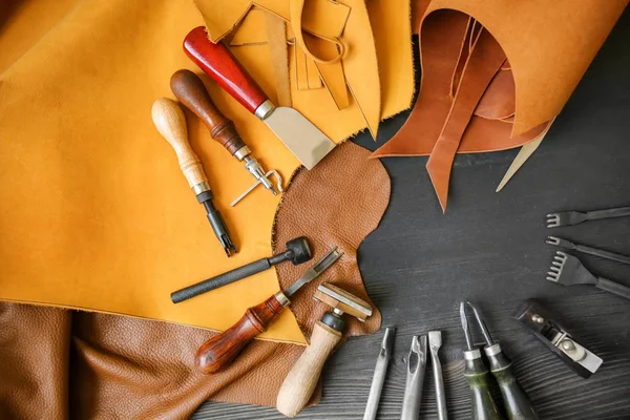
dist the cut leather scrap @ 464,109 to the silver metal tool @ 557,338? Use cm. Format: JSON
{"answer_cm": 21.4}

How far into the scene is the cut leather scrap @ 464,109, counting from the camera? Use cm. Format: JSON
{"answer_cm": 60.1}

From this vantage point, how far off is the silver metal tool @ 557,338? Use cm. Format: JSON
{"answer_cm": 58.0}

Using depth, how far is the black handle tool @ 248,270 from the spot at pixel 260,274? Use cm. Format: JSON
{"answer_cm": 1.4}

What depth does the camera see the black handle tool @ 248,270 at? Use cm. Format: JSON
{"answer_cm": 59.7}

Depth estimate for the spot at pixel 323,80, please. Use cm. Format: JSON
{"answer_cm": 59.3}

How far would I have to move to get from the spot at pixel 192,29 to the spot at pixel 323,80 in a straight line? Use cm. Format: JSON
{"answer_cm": 12.5}

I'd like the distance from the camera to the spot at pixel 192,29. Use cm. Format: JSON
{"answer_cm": 59.8}

